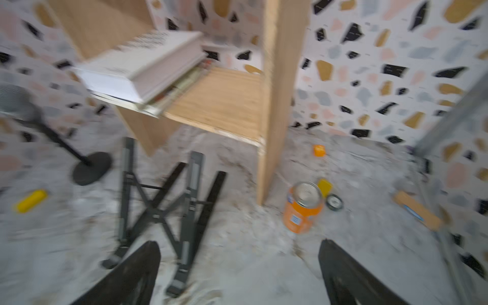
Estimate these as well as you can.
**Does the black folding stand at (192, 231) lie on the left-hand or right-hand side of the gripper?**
left

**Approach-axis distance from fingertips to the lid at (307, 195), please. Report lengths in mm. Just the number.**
191

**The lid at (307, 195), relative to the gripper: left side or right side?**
right

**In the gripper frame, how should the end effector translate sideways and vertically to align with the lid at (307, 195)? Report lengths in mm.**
123 right / 124 down

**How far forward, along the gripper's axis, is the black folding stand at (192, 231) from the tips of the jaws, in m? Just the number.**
0.169

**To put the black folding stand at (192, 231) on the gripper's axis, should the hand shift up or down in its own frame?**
down

